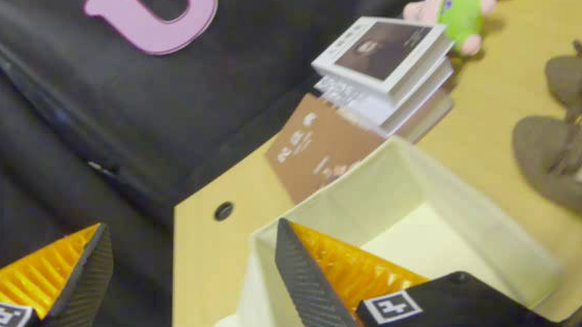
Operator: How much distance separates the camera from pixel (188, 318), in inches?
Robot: around 20.9 in
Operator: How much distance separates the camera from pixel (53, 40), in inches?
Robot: around 26.3 in
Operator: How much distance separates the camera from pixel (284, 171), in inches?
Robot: around 25.2 in
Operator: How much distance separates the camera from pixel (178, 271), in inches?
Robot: around 25.8 in
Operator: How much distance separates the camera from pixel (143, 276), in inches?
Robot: around 37.3 in
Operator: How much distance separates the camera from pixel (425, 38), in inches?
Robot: around 20.0 in
